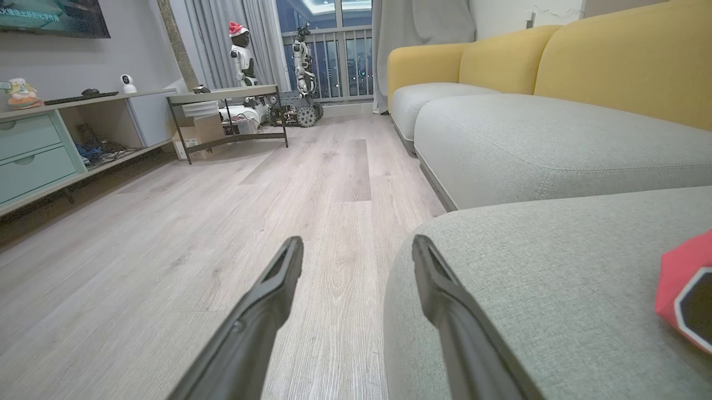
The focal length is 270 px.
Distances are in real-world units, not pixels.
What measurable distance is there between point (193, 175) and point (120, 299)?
3.745 feet

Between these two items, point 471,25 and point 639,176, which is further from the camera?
point 471,25

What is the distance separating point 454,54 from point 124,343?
2.753 metres

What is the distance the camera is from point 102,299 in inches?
30.69

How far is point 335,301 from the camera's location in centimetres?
70.2

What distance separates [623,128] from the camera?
0.609 m

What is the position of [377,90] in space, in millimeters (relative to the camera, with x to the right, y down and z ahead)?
(272, -1317, 3320)

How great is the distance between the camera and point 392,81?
2626 mm

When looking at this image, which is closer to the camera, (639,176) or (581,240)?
(581,240)

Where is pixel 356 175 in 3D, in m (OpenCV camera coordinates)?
(0.009, -0.133, 1.498)

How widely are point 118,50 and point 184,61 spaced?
474mm

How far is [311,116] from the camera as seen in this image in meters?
3.000

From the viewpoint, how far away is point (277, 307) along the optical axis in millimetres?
91

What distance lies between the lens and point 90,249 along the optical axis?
1046 mm

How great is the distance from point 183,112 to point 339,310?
6.366 feet

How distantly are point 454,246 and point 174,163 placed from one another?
7.683 feet

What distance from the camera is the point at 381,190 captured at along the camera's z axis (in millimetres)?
1301

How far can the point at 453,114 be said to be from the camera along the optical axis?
104.1cm

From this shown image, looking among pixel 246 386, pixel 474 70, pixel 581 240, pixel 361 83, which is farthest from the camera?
pixel 361 83

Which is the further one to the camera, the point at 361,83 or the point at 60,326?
the point at 361,83

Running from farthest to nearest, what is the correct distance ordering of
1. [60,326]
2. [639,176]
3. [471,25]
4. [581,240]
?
[471,25] > [60,326] > [639,176] > [581,240]

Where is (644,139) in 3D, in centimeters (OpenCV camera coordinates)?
(59.5, -12.8, 55.3)

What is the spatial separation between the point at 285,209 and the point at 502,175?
871 mm
